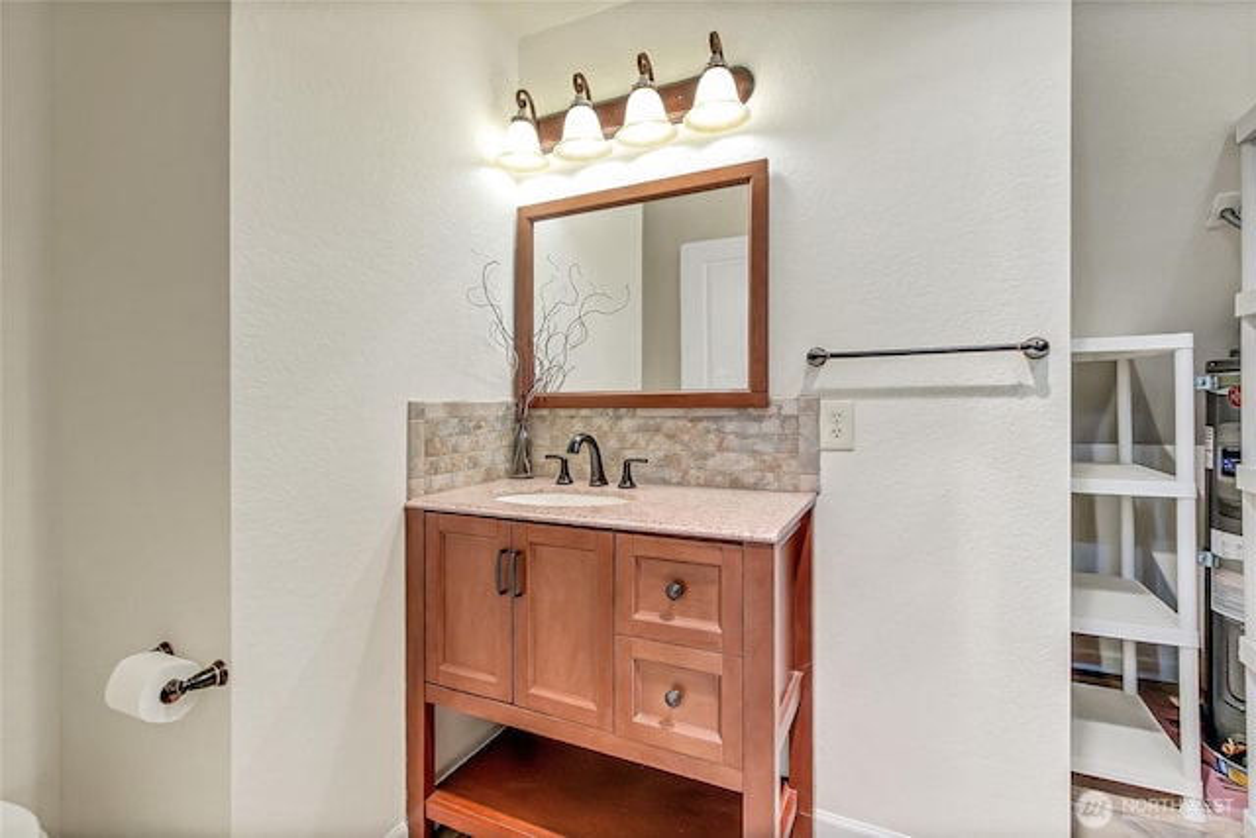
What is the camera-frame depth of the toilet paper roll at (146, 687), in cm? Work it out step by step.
Edges: (103, 695), (195, 695)
Actual size across the view ≈ 16.4 cm
Size in pixels = 195 - 103 = 92 px
Focal length ≈ 550 px
Depth = focal length · actual size / size in pixels = 550 · 16.4 / 92 = 98.0 cm
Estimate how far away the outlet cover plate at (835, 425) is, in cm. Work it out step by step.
Edges: (837, 399), (837, 451)
Actual size across the view ≈ 13.6 cm
Size in pixels = 451 - 399 = 52 px
Depth = focal length · actual size / size in pixels = 550 · 13.6 / 52 = 143.8 cm
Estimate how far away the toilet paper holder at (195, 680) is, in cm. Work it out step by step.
Edges: (157, 646), (227, 683)
Actual size across the view ≈ 14.4 cm
Size in pixels = √((227 - 157)² + (683 - 646)²) = 79 px
Depth = focal length · actual size / size in pixels = 550 · 14.4 / 79 = 100.3 cm
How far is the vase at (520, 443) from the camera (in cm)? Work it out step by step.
Edges: (522, 415), (522, 479)
Actual size across the view ≈ 20.9 cm
Size in pixels = 479 - 415 = 64 px
Depth = focal length · actual size / size in pixels = 550 · 20.9 / 64 = 179.6 cm
